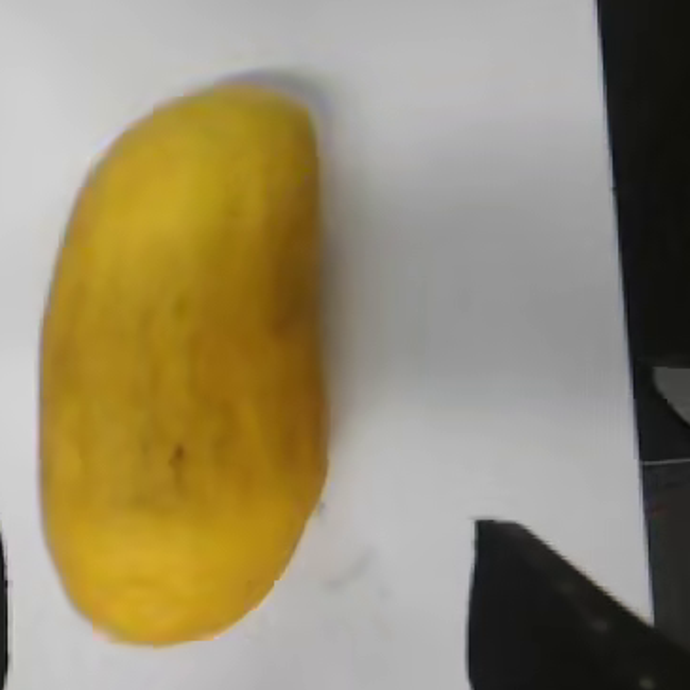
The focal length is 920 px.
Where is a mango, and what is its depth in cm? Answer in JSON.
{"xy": [182, 443], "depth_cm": 19.1}
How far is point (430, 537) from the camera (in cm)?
23.9
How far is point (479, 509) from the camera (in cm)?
23.7
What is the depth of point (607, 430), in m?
0.230
